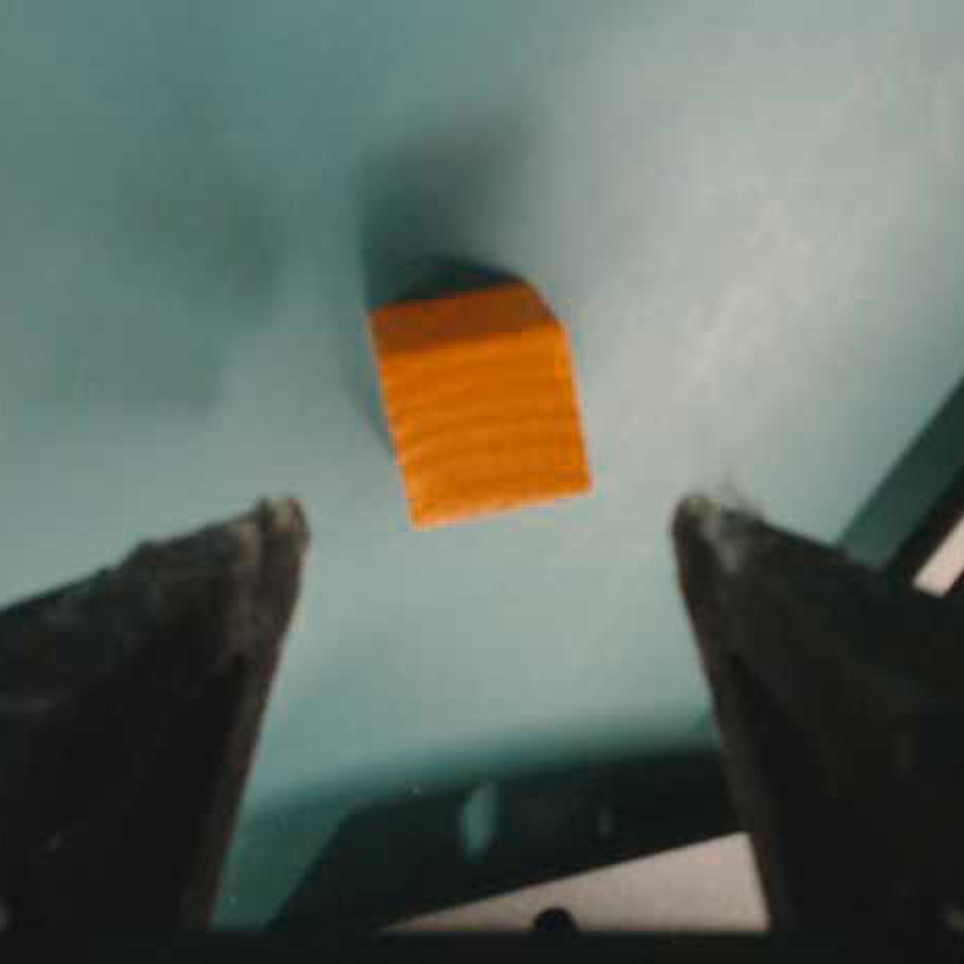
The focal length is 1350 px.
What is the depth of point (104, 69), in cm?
18.1
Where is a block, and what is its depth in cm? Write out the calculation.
Location: (476, 383)
Edge pixels: (389, 419), (574, 384)
Span in pixels = sqrt((574 - 389)**2 + (419 - 384)**2) = 188 px
Physical span ~ 2.5 cm
Depth = focal length * physical span / span in pixels = 1350 * 2.5 / 188 = 18.0 cm
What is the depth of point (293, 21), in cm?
18.3
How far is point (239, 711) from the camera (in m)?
0.132
